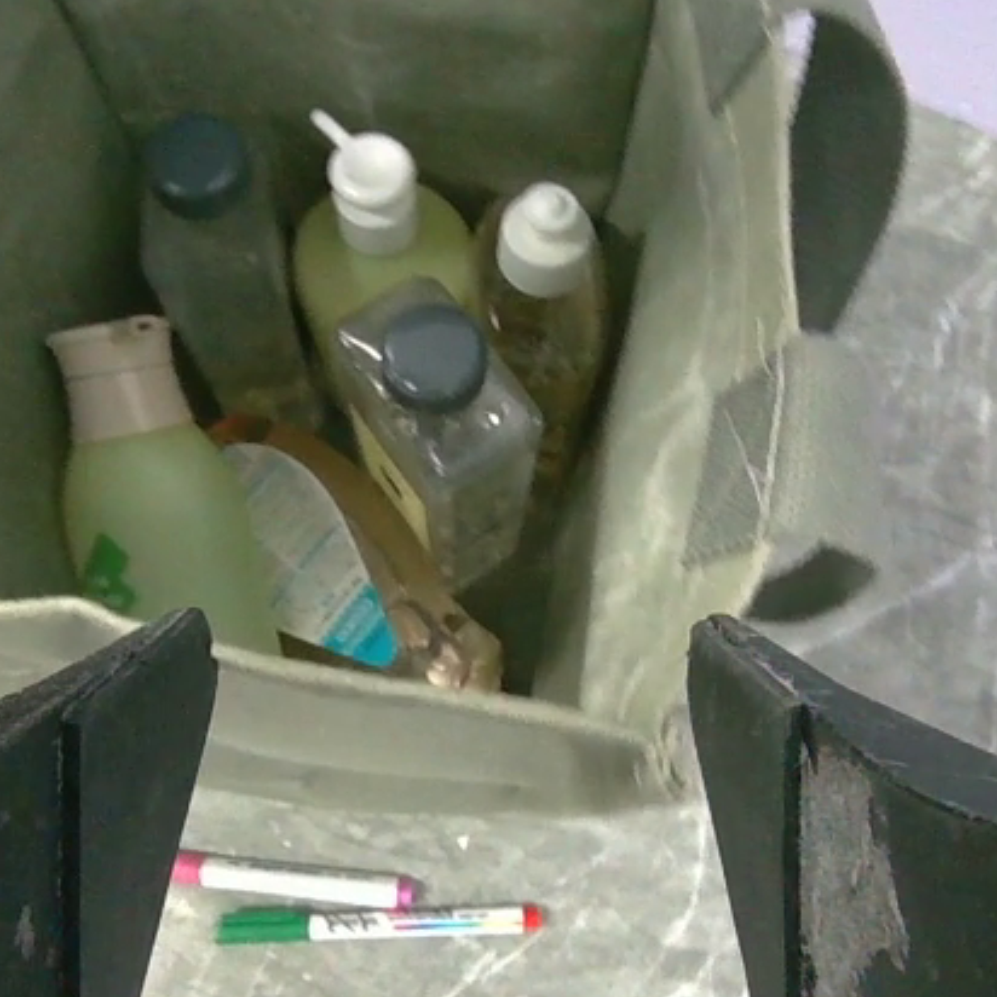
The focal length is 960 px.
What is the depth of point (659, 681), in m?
0.169
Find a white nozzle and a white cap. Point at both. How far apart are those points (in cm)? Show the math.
White nozzle: at (369, 231), depth ≈ 35.3 cm
White cap: at (543, 279), depth ≈ 32.5 cm
Difference in the image plane ≈ 6.8 cm
Depth difference = 35.3 - 32.5 = 2.8 cm
Straight-line distance = √(difference in the image plane² + depth difference²) = √(6.8² + 2.8²) = 7.4 cm
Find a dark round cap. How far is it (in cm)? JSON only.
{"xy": [434, 359], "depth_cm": 30.6}
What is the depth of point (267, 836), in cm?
43.0
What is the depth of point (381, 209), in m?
0.343
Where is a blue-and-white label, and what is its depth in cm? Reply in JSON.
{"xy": [330, 574], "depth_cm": 41.1}
